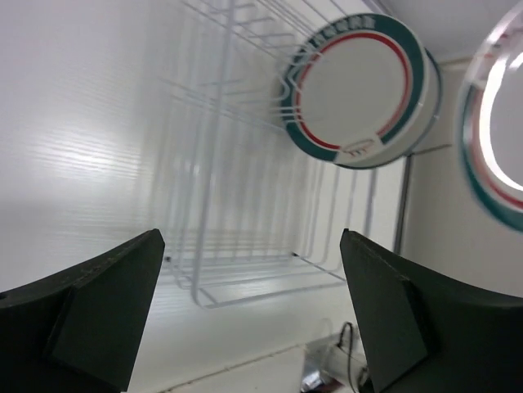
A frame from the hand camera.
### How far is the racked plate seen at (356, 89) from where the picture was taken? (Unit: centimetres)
43.2

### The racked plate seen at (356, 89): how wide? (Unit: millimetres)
215

